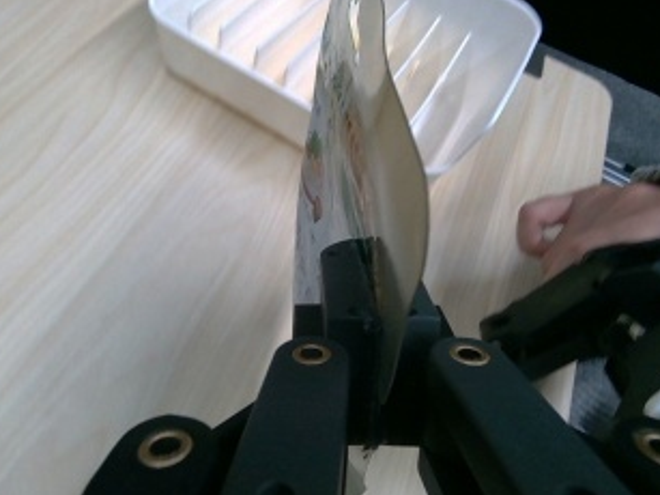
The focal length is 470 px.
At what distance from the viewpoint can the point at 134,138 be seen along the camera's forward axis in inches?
12.18

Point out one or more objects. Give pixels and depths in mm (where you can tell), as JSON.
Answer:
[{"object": "pouch", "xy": [360, 175]}, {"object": "white ribbed tray", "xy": [424, 57], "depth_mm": 364}]

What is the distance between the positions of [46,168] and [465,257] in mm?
278

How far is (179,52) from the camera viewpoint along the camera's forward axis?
307 mm

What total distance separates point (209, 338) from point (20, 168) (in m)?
0.160

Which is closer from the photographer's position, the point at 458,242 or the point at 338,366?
the point at 338,366

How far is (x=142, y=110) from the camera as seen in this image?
0.321m

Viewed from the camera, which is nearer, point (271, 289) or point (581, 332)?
point (581, 332)

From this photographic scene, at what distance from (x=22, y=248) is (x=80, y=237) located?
3.1 cm

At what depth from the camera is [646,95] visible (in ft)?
5.286

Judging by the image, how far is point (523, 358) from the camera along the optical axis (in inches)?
7.97

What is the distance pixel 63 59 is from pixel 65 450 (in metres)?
0.263

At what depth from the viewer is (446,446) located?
2.87 inches

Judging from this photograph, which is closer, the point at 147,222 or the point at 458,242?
the point at 147,222

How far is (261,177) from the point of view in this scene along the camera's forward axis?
1.041 feet

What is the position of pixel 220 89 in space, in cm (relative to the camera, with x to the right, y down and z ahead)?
(-7.5, -10.8, 31.8)

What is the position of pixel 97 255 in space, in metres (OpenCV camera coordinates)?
(-0.135, 0.004, 0.268)

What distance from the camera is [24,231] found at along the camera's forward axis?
265mm
